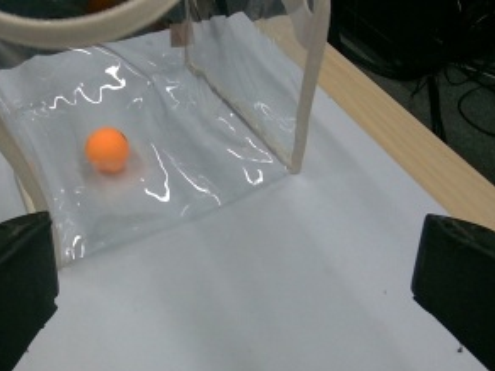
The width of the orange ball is four centimetres.
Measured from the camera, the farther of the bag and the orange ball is the bag.
